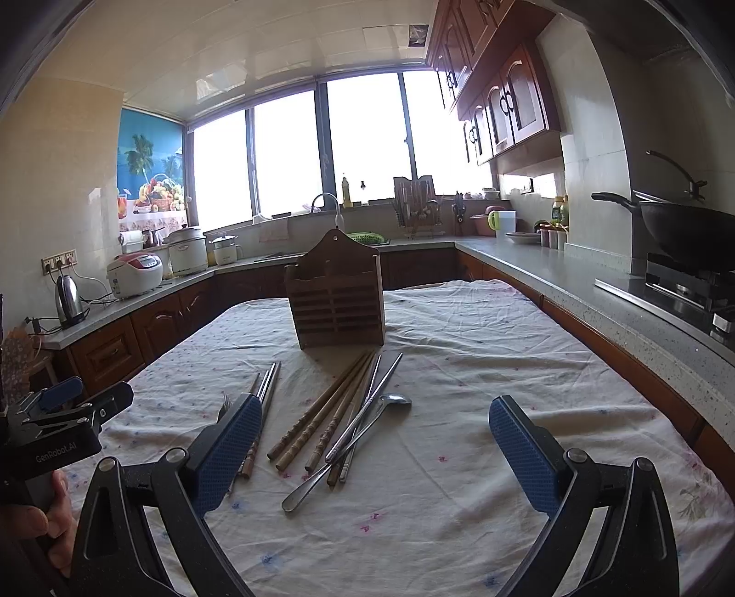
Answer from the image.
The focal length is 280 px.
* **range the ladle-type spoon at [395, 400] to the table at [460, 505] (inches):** 5
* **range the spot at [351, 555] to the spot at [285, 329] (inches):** 18
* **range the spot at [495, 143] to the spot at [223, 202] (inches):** 82
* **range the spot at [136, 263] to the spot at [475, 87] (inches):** 74
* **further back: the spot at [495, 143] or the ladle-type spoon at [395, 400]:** spot at [495, 143]
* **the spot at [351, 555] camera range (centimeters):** 13
